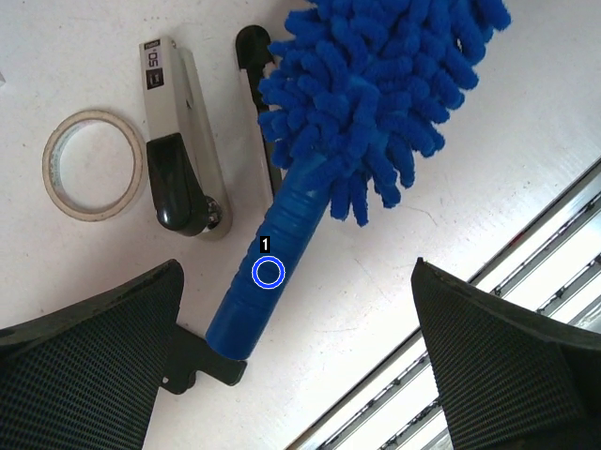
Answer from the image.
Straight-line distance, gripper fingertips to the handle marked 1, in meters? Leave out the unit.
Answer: 0.015
